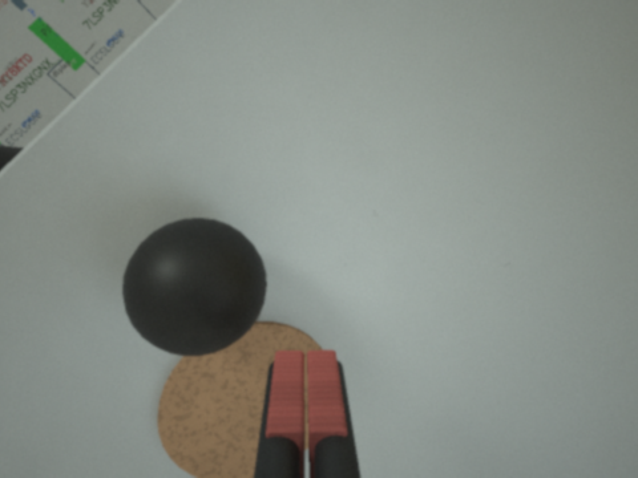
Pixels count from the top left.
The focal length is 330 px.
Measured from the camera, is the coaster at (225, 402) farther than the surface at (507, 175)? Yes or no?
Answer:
no
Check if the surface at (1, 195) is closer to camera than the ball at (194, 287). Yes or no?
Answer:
no
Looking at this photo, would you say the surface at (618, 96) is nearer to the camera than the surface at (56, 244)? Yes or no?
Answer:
no
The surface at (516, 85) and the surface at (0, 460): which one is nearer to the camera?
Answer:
surface at (0, 460)
